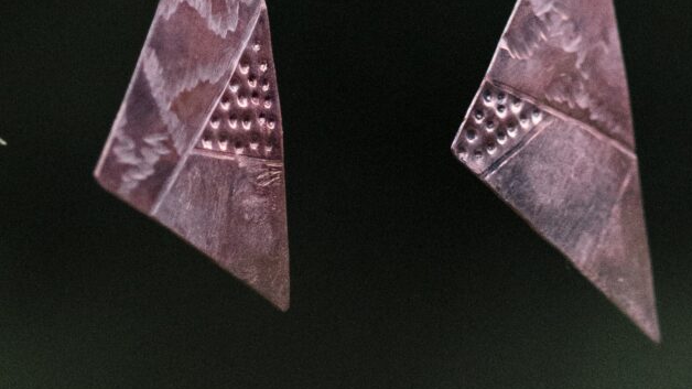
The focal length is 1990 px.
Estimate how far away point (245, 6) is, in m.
0.186
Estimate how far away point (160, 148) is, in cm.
17.4
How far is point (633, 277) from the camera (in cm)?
20.4
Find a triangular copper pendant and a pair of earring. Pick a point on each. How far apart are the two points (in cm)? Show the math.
Triangular copper pendant: pixel (211, 93), depth ~ 18.0 cm
Pair of earring: pixel (503, 137), depth ~ 19.4 cm
Difference across the image ~ 2.7 cm
Depth difference = 19.4 - 18.0 = 1.4 cm
Straight-line distance = sqrt(difference across the image**2 + depth difference**2) = sqrt(2.7**2 + 1.4**2) = 3.0 cm
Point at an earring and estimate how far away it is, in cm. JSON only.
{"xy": [569, 103], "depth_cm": 20.2}
